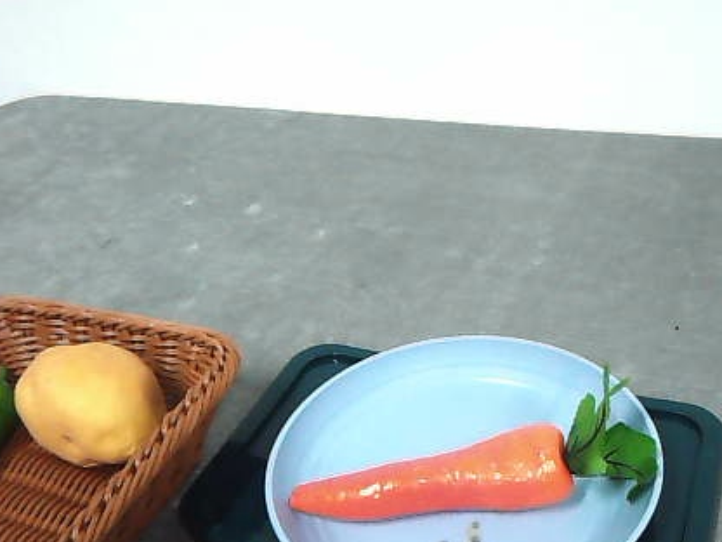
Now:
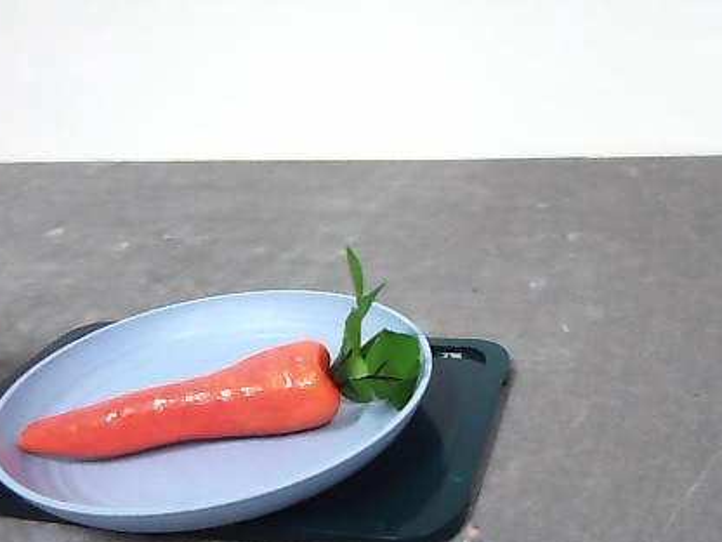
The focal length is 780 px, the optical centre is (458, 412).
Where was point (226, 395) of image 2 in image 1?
[476, 478]
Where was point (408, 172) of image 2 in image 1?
[592, 150]
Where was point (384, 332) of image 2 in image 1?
[620, 426]
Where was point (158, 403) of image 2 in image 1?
[416, 482]
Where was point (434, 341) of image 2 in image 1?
[648, 403]
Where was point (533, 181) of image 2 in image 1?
out of view
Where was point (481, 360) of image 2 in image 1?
[698, 434]
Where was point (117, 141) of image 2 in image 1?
[294, 92]
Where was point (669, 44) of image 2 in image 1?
out of view
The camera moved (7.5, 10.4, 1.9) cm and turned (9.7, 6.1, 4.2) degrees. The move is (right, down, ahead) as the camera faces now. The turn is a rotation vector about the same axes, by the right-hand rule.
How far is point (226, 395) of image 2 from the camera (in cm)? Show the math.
Same point in image 1: (476, 478)
Lens distortion: small
With the camera's turn undone = (476, 478) rotated by (-9.7, -6.1, -4.2) degrees = (402, 616)
Disparity in y = 616 − 395 = 221 px
Pixels from centre = 616 − 412 = 204 px
Depth = (focal length × move down − pixels from centre × move ahead) / disparity = (780 × 10.4 − 204 × 1.9) / 221 = (8112 − 387.6) / 221 = 7724.4 / 221 = 35.0 cm
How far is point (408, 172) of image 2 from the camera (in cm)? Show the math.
Same point in image 1: (592, 150)
Lens distortion: small
With the camera's turn undone = (592, 150) rotated by (-9.7, -6.1, -4.2) degrees = (490, 287)
Disparity in y = 287 − 172 = 115 px
Pixels from centre = 287 − 412 = -125 px
Depth = (focal length × move down − pixels from centre × move ahead) / disparity = (780 × 10.4 − (-125) × 1.9) / 115 = (8112 − (-237.5)) / 115 = 8349.5 / 115 = 72.6 cm
